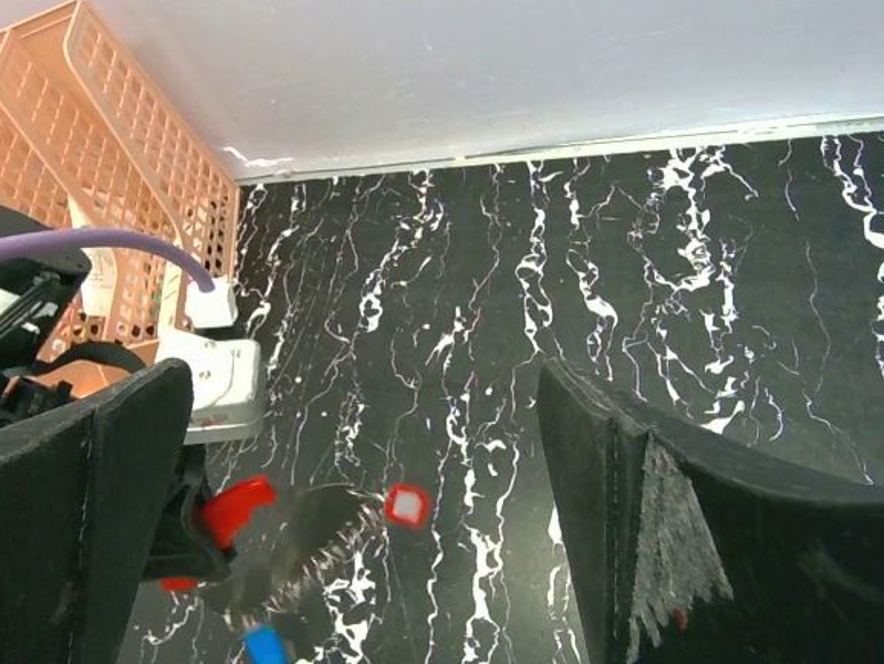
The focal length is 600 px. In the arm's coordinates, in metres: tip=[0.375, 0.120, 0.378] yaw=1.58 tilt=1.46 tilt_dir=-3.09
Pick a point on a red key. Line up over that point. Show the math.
Red key: at (406, 504)
Where the gripper would land: (550, 578)
Gap right in the picture ≈ -0.106 m
Gap up in the picture ≈ 0.063 m
Picture right, in the arm's axes = (cos(yaw), sin(yaw)) = (cos(1.58), sin(1.58)) = (-0.009, 1.000)
Picture up, in the arm's axes = (-sin(yaw), cos(yaw)) = (-1.000, -0.009)
Move = gap right × picture right + gap up × picture up = -0.106 × (-0.009, 1.000) + 0.063 × (-1.000, -0.009) = (-0.062, -0.107) m
Target = tip + move = (0.375, 0.120) + (-0.062, -0.107) = (0.313, 0.013) m
Distance to move = √((-0.062)² + (-0.107)²) = 0.124 m
Lined up to begin with (within 0.02 m)? 0.124 ≥ 0.02, so no
